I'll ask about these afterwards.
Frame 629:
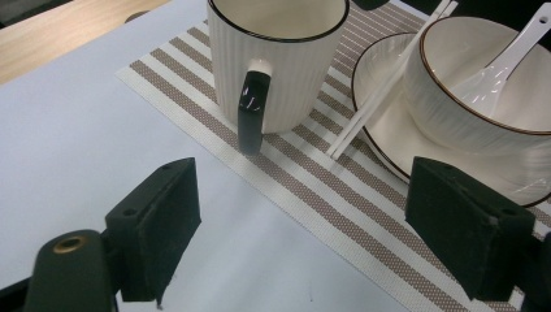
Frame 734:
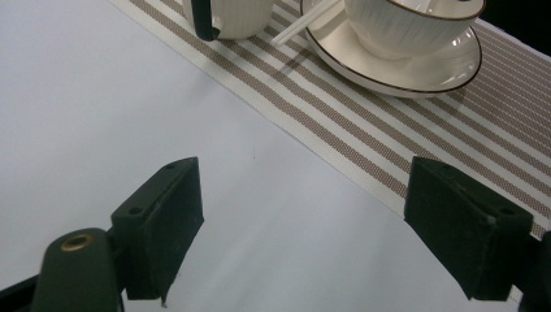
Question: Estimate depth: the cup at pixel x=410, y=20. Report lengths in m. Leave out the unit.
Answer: 0.211

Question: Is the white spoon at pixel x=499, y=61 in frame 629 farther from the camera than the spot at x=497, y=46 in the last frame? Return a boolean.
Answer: false

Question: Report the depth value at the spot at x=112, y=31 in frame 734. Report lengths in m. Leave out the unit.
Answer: 0.251

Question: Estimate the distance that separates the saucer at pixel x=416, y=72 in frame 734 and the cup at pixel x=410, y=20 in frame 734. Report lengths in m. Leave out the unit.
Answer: 0.077

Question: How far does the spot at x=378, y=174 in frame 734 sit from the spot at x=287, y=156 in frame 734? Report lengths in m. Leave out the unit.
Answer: 0.073

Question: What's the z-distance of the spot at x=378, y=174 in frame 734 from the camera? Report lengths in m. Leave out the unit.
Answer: 0.220

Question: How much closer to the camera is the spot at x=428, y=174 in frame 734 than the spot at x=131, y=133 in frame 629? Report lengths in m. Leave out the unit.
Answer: 0.145

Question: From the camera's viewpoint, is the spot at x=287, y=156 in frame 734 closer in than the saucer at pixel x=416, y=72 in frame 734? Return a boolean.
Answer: true

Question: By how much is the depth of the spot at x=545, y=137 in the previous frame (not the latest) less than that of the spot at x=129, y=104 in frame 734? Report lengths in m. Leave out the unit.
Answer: 0.045

